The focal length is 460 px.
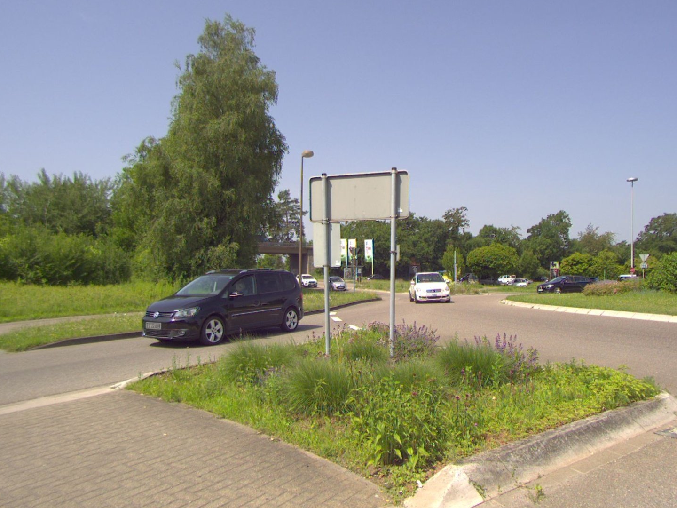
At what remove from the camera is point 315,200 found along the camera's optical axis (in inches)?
317

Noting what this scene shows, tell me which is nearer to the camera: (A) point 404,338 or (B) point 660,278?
(A) point 404,338

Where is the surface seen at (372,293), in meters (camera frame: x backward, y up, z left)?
(-29.38, -2.41, -2.14)

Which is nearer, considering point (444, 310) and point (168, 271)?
point (444, 310)

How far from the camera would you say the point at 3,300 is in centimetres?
1861

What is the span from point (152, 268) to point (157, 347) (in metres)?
24.3

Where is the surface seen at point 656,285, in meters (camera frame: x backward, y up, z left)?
(-18.47, -1.22, -12.94)

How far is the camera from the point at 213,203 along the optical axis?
32.5 meters

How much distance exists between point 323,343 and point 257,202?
102 feet

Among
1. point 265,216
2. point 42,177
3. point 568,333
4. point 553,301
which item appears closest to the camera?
point 568,333

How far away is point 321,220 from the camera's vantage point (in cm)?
795

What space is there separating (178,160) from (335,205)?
26.3m

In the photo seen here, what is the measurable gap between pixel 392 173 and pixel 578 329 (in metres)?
6.07

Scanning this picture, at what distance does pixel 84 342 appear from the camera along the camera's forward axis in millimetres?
10464

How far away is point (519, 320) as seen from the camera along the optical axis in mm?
12280

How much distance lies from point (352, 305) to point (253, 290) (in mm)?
9866

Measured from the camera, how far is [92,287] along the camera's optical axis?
23279mm

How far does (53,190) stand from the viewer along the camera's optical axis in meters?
64.2

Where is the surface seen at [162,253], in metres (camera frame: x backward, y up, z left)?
(-30.60, 0.00, 11.47)

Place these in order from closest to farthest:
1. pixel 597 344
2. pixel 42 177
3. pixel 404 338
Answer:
pixel 404 338 < pixel 597 344 < pixel 42 177

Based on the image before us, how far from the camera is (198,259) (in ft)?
106

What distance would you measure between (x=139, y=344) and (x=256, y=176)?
24.6 metres

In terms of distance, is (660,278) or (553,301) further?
(660,278)
